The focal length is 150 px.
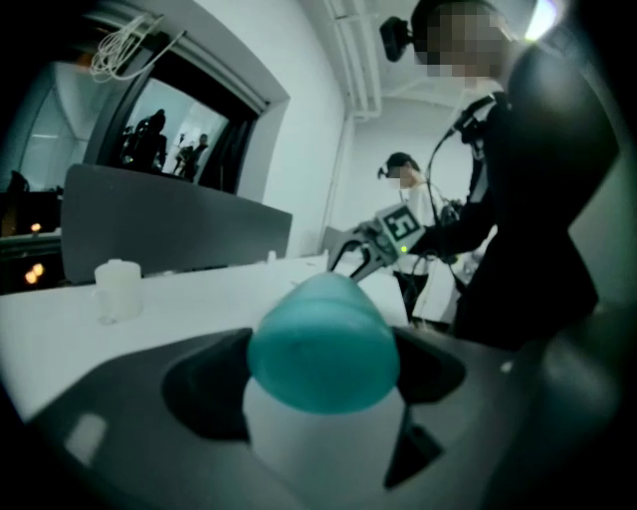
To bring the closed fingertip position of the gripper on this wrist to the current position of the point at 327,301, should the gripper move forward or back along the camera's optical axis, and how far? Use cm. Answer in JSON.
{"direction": "back", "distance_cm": 3.2}

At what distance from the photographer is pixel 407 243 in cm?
23.7

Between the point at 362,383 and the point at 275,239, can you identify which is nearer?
the point at 362,383

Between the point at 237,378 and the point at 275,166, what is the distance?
94.4cm

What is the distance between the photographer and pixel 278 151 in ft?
2.486

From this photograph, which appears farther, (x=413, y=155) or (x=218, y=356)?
(x=413, y=155)

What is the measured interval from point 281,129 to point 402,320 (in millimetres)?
1085

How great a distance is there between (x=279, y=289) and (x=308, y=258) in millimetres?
573

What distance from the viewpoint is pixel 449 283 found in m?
1.538

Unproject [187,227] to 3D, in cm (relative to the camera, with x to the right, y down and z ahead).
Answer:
(-35.9, -7.5, 32.5)

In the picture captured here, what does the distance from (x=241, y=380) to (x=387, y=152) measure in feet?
7.588

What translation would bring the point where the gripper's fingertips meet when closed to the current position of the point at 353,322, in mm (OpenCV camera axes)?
(9, -21, -42)

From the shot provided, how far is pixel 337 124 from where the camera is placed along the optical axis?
1420mm

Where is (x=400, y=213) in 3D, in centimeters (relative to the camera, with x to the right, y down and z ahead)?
(14.3, -7.4, 24.1)

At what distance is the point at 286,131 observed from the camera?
756 mm

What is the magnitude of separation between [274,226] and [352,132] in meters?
2.014

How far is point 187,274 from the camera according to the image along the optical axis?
1.171 ft

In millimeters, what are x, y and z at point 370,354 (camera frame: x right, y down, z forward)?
(27, 53, 69)

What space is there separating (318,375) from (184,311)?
293 mm

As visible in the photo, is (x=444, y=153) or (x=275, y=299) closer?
(x=275, y=299)

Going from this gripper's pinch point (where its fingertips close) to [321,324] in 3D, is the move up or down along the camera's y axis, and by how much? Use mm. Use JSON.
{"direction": "up", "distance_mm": 21}

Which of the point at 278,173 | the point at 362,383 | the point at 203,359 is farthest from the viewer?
the point at 278,173

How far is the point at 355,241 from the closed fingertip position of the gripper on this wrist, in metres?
0.208

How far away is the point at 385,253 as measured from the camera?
27.3 cm

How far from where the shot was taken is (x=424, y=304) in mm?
1651

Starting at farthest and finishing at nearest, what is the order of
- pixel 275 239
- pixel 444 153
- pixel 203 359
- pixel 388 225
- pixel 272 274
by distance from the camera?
pixel 444 153 > pixel 275 239 > pixel 272 274 > pixel 388 225 > pixel 203 359

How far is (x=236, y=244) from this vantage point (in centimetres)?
49.0
